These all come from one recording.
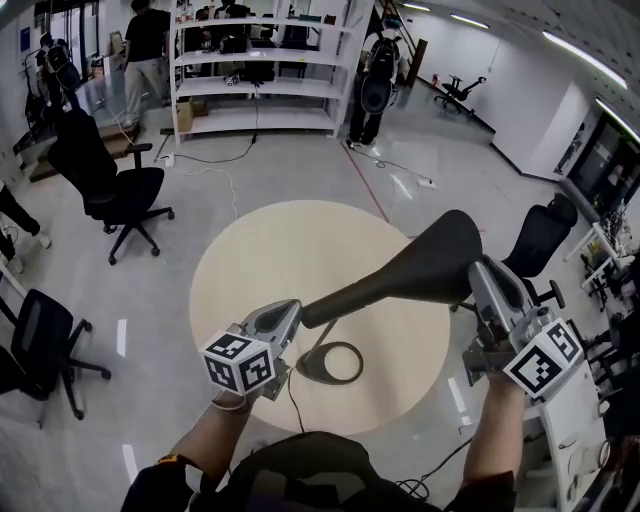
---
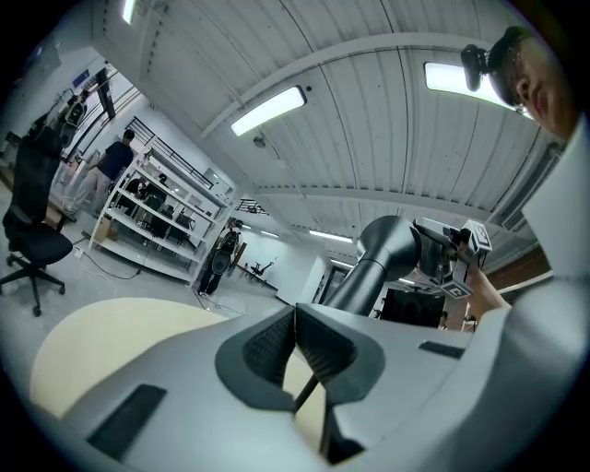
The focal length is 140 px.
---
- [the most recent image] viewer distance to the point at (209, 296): 251 cm
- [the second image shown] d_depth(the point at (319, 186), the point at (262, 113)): 144 cm
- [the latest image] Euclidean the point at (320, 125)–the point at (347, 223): 249 cm
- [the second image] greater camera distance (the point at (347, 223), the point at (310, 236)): The point at (310, 236)
